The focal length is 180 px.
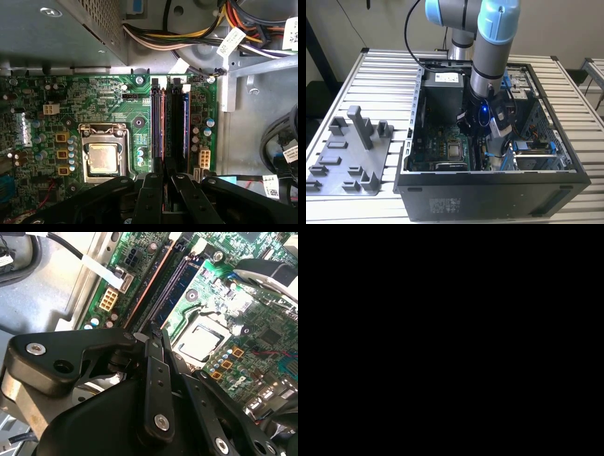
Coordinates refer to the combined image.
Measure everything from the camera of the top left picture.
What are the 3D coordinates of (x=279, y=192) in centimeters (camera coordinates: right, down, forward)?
(12.4, 7.5, 17.3)

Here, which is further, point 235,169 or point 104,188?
point 235,169

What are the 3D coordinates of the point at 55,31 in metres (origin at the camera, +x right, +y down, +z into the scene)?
(-0.040, -0.035, 0.078)

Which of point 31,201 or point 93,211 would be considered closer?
point 93,211

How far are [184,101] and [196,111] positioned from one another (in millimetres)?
27

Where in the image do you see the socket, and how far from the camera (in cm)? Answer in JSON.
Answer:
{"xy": [103, 156], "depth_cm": 19.4}

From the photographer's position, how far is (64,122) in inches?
7.67

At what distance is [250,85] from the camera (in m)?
0.178

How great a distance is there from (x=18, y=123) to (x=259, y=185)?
0.280 meters

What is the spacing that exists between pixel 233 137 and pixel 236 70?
3.01 inches

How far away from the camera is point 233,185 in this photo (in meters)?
0.104

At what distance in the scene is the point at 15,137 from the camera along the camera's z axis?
0.653 feet

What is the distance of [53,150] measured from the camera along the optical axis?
0.200 meters

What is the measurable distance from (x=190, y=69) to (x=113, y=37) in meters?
0.088

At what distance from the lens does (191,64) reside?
0.635 ft

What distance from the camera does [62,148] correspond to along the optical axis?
196mm

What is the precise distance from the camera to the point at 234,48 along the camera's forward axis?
0.159 meters

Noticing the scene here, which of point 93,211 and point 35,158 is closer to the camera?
point 93,211
